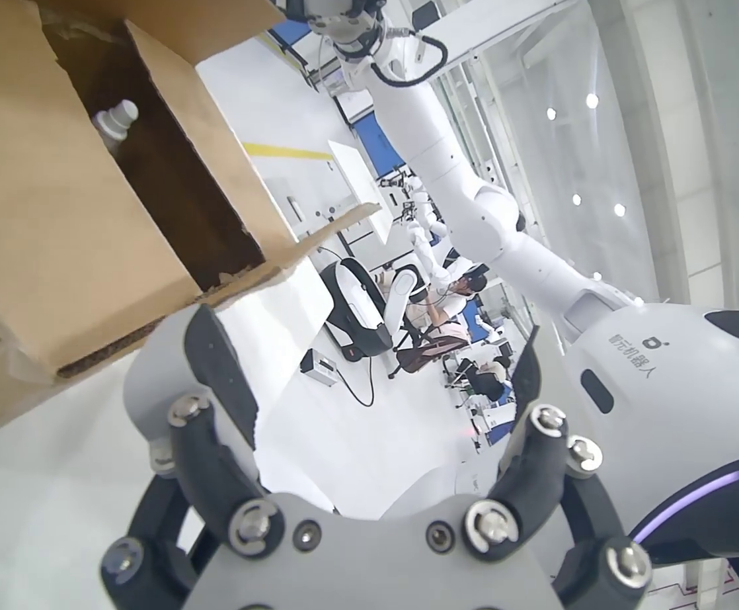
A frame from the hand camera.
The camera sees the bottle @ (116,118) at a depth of 252 millimeters.
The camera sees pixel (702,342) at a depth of 305 millimeters.
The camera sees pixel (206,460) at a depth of 69 millimeters.
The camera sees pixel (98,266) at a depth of 169 millimeters.
